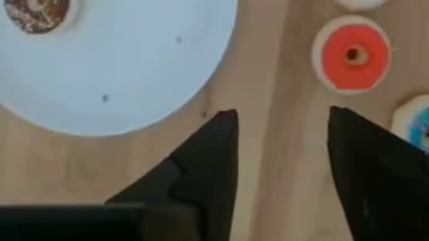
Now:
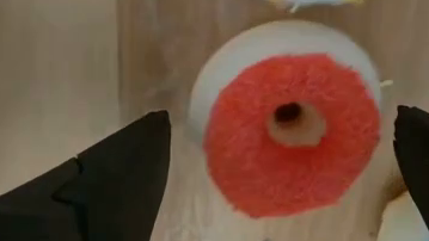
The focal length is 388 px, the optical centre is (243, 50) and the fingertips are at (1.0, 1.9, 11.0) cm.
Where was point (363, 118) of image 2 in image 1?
[382, 52]
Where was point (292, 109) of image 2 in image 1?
[354, 51]
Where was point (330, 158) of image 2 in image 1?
[369, 68]
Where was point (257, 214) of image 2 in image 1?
[339, 87]
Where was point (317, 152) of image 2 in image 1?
[363, 66]
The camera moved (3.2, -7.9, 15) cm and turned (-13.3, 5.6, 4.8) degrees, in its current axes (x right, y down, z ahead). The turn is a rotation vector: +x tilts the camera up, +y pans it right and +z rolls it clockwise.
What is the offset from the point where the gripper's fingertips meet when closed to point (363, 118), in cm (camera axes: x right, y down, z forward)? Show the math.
Match in image 1: (382, 52)
Lens distortion: small
Corrected for the turn = (382, 52) rotated by (13.3, -5.6, -4.8) degrees = (340, -48)
Shift in y = -48 - 118 = -166 px
Pixels from centre = -48 - 50 = -98 px
Depth = (focal length * move down - pixels from centre * move ahead) / shift = (388 * (-7.9) - (-98) * 15) / (-166) = (-3065.2 - (-1470)) / (-166) = -1595.2 / (-166) = 9.6 cm
Right of the camera = (x - centre x) * depth / focal length = (363 - 243) * 9.6 / 388 = 3.0 cm
Down from the camera = (y - centre y) * depth / focal length = (118 - 50) * 9.6 / 388 = 1.7 cm
Offset = (right, down, depth) - fingertips = (3.0, 1.7, 9.6) - (1.0, 1.9, 11.0) = (2.0, -0.2, -1.4) cm
Would closing now pinch that exact spot? yes
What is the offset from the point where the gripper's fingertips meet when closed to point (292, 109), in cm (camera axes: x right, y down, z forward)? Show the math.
Match in image 1: (354, 51)
Lens distortion: small
Corrected for the turn = (354, 51) rotated by (13.3, -5.6, -4.8) degrees = (312, -47)
Shift in y = -47 - 109 = -156 px
Pixels from centre = -47 - 50 = -97 px
Depth = (focal length * move down - pixels from centre * move ahead) / shift = (388 * (-7.9) - (-97) * 15) / (-156) = (-3065.2 - (-1455)) / (-156) = -1610.2 / (-156) = 10.3 cm
Right of the camera = (x - centre x) * depth / focal length = (292 - 243) * 10.3 / 388 = 1.3 cm
Down from the camera = (y - centre y) * depth / focal length = (109 - 50) * 10.3 / 388 = 1.6 cm
Offset = (right, down, depth) - fingertips = (1.3, 1.6, 10.3) - (1.0, 1.9, 11.0) = (0.3, -0.3, -0.7) cm
Would closing now pinch that exact spot? yes
